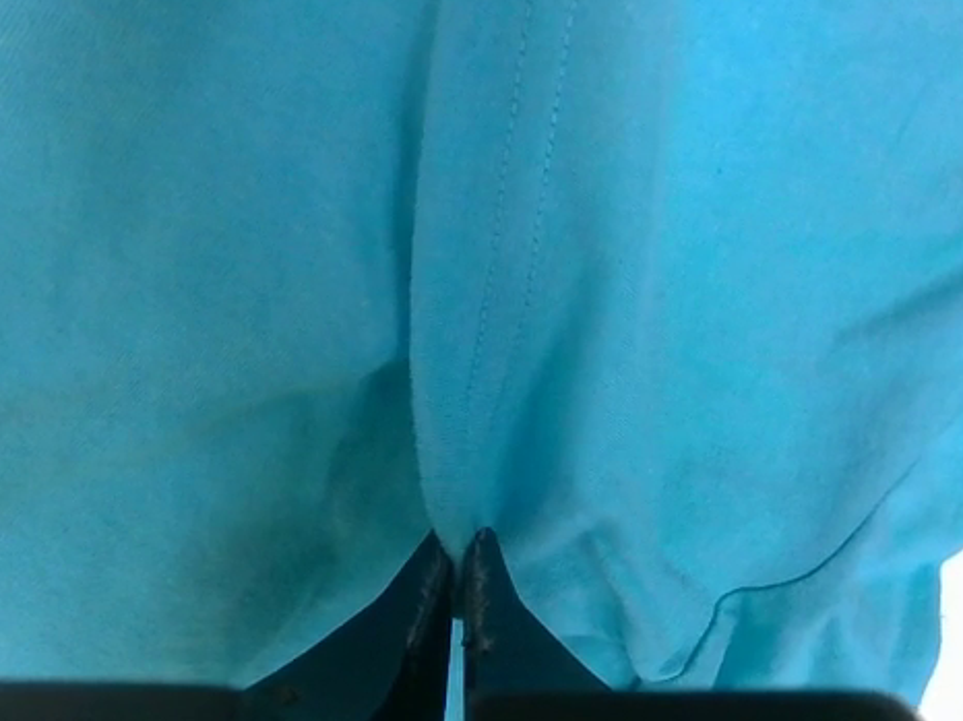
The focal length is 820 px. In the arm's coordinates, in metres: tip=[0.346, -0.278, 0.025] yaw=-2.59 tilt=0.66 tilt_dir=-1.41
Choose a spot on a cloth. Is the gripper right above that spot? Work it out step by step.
Cloth: pixel (709, 273)
Where the gripper would land: (456, 538)
Gap right in the picture ≈ 0.051 m
Gap up in the picture ≈ 0.047 m
Picture right, in the arm's axes = (cos(yaw), sin(yaw)) = (cos(-2.59), sin(-2.59)) = (-0.852, -0.524)
Picture up, in the arm's axes = (-sin(yaw), cos(yaw)) = (0.524, -0.852)
Move = gap right · picture right + gap up · picture up = 0.051 · (-0.852, -0.524) + 0.047 · (0.524, -0.852) = (-0.019, -0.067) m
Target = tip + move = (0.346, -0.278) + (-0.019, -0.067) = (0.327, -0.345) m
Distance to move = √((-0.019)² + (-0.067)²) = 0.070 m
Lined up (within 0.02 m)? 0.070 ≥ 0.02, so no
